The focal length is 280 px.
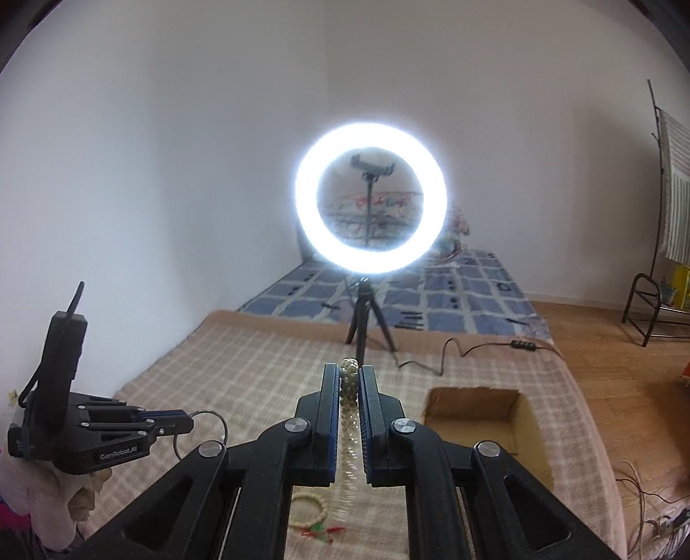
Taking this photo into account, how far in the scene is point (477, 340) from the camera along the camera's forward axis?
2.046 feet

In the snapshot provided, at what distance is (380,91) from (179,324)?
162.9cm

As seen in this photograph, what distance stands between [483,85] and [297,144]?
3.860 ft

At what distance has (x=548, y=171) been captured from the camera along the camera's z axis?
1260 mm

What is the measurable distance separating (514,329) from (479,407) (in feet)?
1.35

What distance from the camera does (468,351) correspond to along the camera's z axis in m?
0.58

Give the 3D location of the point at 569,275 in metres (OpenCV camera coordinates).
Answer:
(1.510, -0.060, 1.411)

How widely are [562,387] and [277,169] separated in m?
1.21

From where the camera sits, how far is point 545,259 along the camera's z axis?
4.750 feet

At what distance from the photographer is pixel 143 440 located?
5.03 inches

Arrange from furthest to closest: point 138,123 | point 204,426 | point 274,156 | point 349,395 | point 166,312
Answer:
point 274,156 → point 166,312 → point 138,123 → point 204,426 → point 349,395

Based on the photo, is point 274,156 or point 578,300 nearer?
point 274,156

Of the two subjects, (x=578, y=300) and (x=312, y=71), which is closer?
(x=312, y=71)

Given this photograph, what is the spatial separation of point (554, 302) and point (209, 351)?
199.0cm

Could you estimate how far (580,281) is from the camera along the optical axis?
1.39 metres

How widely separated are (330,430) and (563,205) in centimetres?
191.1

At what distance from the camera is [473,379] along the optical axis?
1.611ft

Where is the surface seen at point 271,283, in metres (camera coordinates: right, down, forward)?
(-0.305, 0.014, 1.118)

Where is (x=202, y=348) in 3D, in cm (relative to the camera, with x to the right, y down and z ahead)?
(-36.3, 17.1, 62.4)

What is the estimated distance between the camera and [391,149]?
0.40 metres

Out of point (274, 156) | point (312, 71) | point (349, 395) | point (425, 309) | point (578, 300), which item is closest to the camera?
point (349, 395)

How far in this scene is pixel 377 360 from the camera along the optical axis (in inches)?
22.79

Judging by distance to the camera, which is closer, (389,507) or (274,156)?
(389,507)
